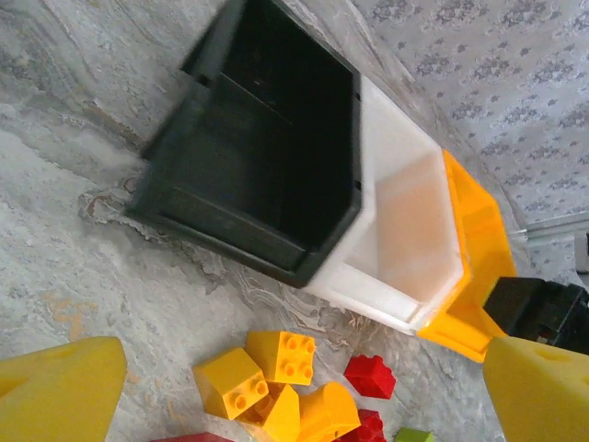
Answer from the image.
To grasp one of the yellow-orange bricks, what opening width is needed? About 4.5 centimeters
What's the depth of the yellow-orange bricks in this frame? About 23.4 centimeters
